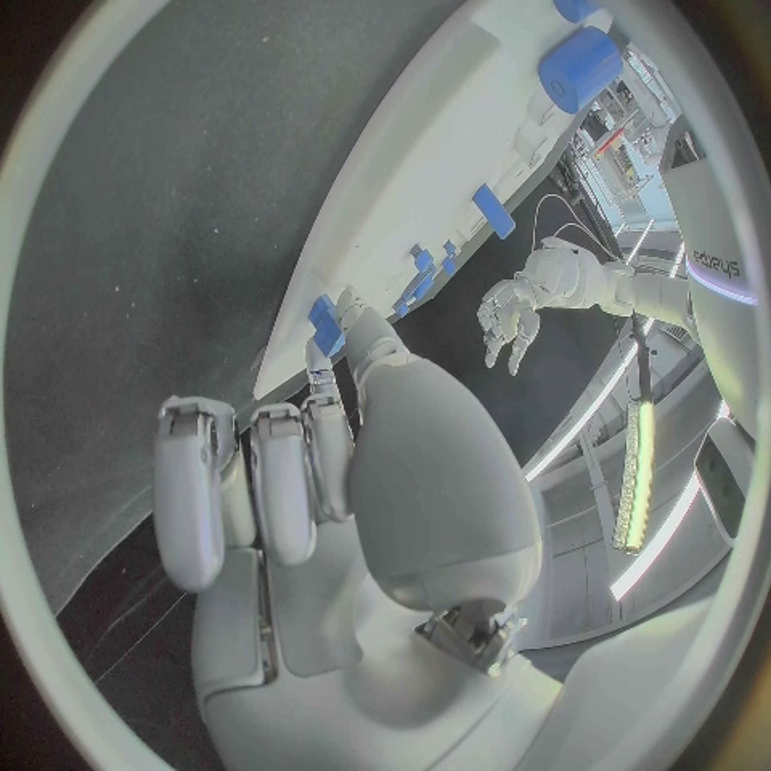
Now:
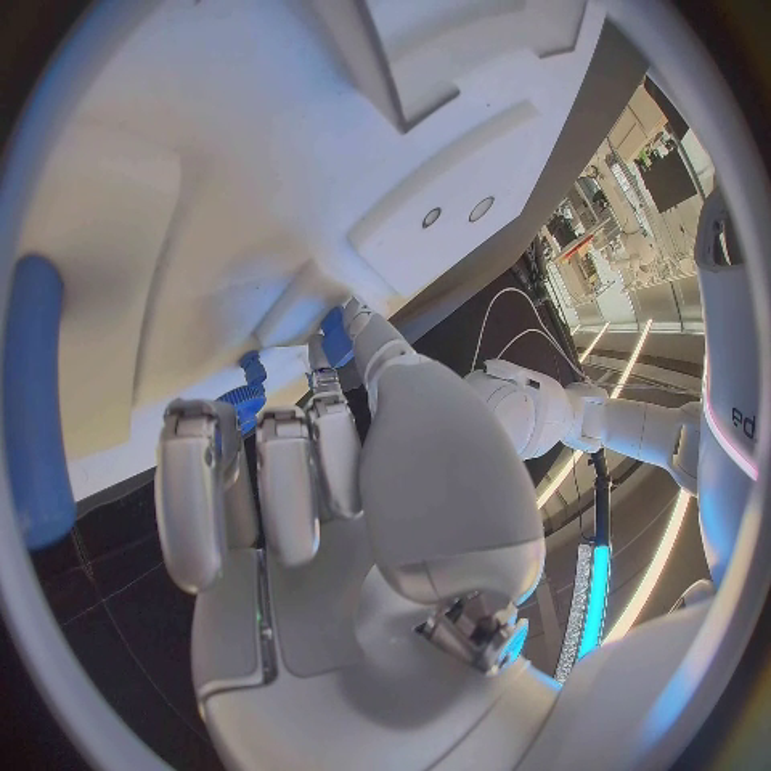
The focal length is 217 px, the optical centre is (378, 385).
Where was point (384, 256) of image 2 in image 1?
[499, 191]
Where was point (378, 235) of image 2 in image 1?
[502, 184]
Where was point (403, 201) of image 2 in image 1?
[511, 171]
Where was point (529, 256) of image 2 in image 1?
[562, 163]
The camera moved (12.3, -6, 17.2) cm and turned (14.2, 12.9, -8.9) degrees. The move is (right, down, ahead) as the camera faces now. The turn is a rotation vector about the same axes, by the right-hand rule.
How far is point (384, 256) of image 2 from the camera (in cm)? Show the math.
Match in image 1: (499, 191)
Lens distortion: too large to triangulate
Depth by eye ≈ 11.5 cm
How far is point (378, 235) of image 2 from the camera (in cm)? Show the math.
Match in image 1: (502, 184)
Lens distortion: too large to triangulate
Depth by eye ≈ 9.5 cm
